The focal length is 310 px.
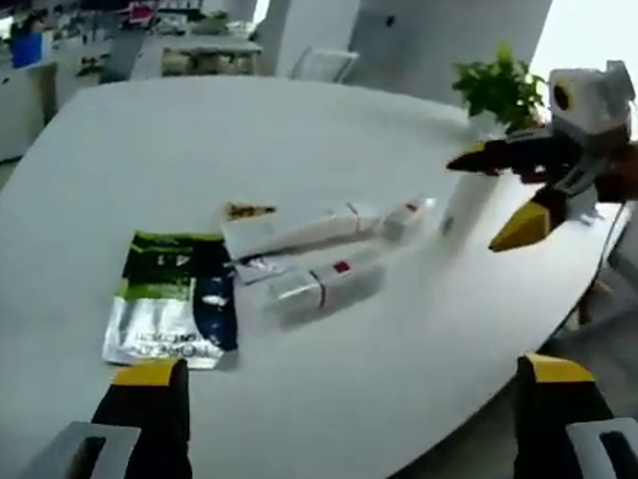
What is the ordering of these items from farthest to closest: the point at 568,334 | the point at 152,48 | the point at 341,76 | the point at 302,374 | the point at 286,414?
the point at 152,48
the point at 341,76
the point at 568,334
the point at 302,374
the point at 286,414

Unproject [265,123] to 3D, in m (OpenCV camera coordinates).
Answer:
(-0.119, -0.252, 0.633)

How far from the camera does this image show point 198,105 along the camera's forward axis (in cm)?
66.6

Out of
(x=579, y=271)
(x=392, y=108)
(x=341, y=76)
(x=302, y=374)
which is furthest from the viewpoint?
(x=341, y=76)

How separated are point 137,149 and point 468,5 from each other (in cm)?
280.4

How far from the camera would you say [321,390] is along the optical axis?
216 mm

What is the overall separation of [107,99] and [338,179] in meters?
0.703

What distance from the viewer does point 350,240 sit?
14.48 inches

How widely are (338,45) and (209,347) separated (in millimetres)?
3012

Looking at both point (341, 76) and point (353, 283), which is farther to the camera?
point (341, 76)

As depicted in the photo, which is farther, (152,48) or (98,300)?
(152,48)

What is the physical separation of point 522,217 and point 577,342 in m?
0.211

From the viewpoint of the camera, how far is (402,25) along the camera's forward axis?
2418 mm

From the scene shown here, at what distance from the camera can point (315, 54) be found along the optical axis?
3.553 ft

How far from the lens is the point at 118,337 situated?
205 millimetres

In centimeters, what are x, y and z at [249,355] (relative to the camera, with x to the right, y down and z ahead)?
(-5.6, 9.2, 22.8)

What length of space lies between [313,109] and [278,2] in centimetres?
223.3

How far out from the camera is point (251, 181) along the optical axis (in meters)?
0.429

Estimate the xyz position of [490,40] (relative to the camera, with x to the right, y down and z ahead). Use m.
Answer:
(1.366, -1.630, 1.837)

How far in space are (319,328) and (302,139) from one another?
43.4cm

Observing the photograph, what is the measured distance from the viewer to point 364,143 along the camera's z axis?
2.126 ft

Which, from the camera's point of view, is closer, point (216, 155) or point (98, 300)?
point (98, 300)

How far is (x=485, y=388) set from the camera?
0.759ft
